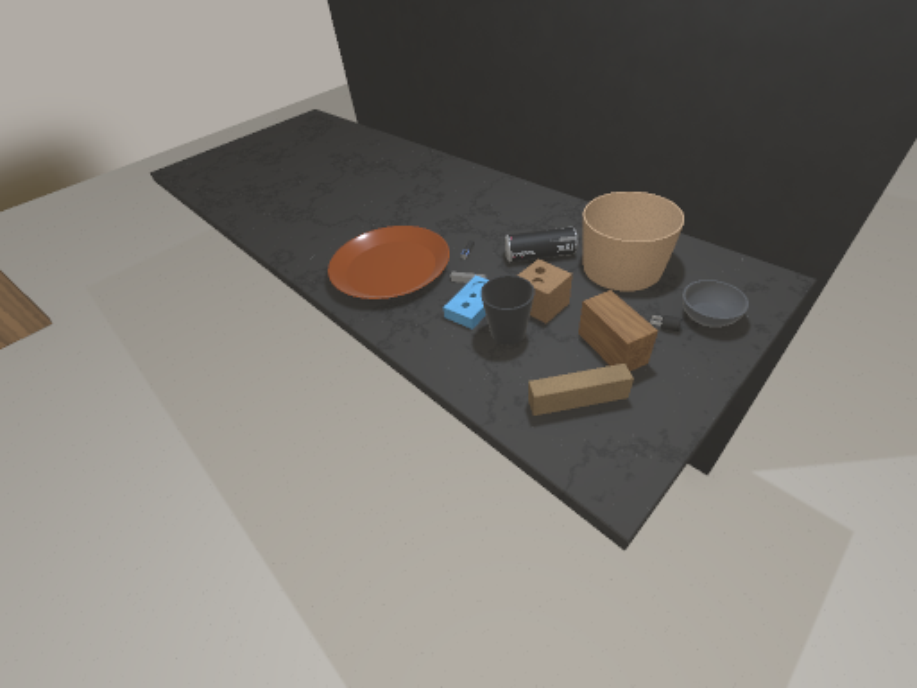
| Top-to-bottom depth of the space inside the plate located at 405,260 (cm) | 2.0 |
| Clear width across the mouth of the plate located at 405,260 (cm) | 23.6 |
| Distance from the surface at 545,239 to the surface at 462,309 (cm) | 22.4 |
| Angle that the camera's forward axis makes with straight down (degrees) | 44 |
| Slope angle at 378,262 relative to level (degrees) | 0 |
